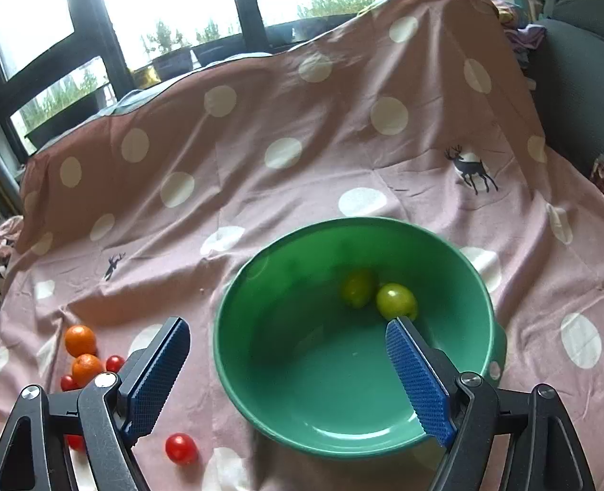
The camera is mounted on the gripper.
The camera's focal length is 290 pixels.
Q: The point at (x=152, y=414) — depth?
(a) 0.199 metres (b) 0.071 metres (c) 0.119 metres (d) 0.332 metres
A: b
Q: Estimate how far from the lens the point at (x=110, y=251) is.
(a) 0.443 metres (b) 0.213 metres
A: a
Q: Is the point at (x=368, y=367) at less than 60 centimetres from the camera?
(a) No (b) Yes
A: b
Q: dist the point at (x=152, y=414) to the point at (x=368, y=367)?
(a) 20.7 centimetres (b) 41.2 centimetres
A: a
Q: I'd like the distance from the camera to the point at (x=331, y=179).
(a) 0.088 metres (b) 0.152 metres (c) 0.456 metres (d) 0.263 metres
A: c
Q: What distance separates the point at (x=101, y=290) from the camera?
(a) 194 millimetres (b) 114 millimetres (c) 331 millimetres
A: c
